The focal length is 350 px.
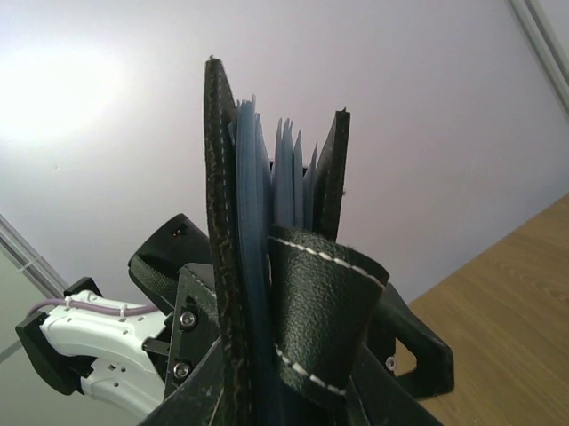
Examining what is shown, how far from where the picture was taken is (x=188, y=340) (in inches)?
6.00

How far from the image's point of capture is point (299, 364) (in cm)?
6.1

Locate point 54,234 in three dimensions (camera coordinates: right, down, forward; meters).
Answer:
(-0.449, 0.040, 0.668)

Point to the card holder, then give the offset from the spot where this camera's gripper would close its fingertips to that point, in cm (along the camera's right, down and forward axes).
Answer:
(267, 222), offset (-0.5, -3.1, -1.9)

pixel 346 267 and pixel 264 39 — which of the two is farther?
pixel 264 39

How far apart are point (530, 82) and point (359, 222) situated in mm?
412

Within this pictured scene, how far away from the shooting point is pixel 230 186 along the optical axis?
74mm

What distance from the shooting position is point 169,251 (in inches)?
9.59

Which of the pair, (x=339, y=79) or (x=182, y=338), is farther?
(x=339, y=79)

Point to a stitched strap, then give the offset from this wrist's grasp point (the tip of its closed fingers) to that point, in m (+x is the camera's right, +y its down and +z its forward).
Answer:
(324, 311), offset (0.007, -0.015, -0.033)

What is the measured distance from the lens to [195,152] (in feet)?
2.121

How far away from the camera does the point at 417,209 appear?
68.6 centimetres

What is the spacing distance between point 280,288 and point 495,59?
752 millimetres

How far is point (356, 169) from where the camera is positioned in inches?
26.31

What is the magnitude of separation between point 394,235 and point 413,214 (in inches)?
2.23

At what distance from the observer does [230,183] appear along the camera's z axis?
2.93 inches

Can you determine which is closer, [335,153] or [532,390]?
[335,153]

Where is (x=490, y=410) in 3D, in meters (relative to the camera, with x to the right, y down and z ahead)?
(0.240, 0.231, 0.405)

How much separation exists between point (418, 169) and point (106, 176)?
0.594 metres
